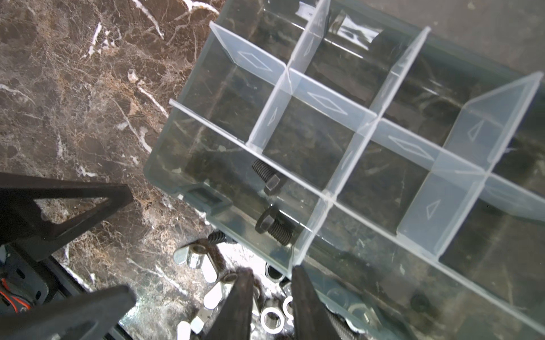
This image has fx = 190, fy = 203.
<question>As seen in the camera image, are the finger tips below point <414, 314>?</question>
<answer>no</answer>
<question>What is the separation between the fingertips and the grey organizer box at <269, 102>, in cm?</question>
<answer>10.6 centimeters</answer>
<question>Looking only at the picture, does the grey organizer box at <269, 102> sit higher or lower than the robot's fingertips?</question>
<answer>higher</answer>
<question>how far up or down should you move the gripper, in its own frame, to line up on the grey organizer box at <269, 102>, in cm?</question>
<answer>up by 6.4 centimeters</answer>
